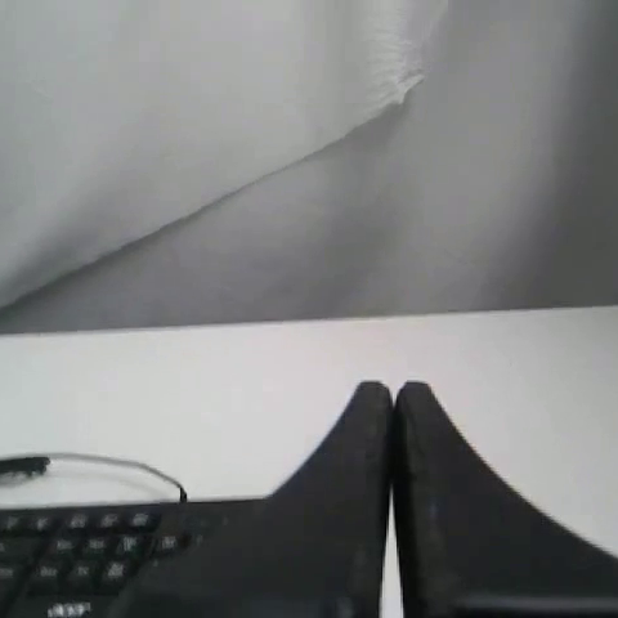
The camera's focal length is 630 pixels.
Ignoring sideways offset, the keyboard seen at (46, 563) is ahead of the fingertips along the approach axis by 19.1 centimetres.
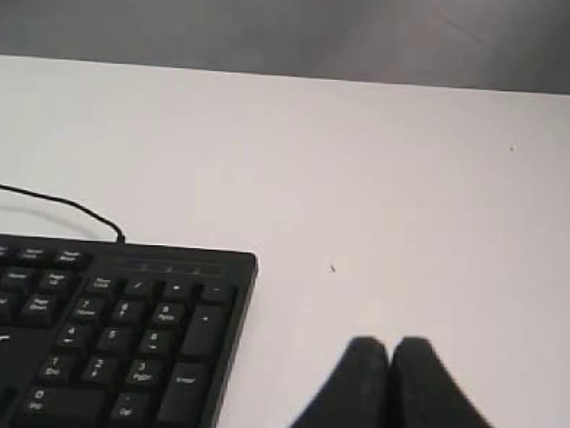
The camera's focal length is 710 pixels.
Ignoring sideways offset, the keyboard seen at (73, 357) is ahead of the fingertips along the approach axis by 18.7 centimetres.
